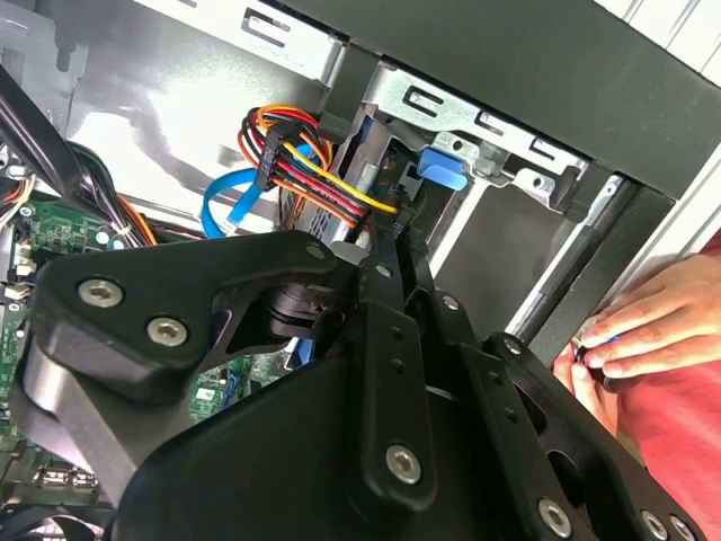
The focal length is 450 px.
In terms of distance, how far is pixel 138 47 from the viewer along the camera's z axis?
0.25m

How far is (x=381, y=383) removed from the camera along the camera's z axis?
79 millimetres

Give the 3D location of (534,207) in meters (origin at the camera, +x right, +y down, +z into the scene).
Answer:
(0.085, -0.028, 0.215)

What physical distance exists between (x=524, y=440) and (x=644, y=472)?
3.2 cm

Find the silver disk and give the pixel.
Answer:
(355, 158)

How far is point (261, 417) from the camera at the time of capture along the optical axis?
0.232 feet

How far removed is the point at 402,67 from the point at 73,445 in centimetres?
11.5

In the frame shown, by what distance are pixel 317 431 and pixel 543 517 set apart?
36 mm

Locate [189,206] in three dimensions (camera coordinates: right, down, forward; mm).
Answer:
(-116, -41, 305)

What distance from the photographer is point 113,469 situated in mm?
64

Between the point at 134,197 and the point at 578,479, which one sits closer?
the point at 578,479

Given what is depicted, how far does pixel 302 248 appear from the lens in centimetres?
11.6

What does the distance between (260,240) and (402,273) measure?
0.199ft

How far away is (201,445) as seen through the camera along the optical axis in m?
0.06

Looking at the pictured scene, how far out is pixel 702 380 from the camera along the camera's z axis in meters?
0.50

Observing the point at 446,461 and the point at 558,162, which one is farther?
the point at 558,162

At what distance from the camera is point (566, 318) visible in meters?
0.18

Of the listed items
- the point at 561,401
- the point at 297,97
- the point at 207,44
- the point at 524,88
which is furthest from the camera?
the point at 297,97
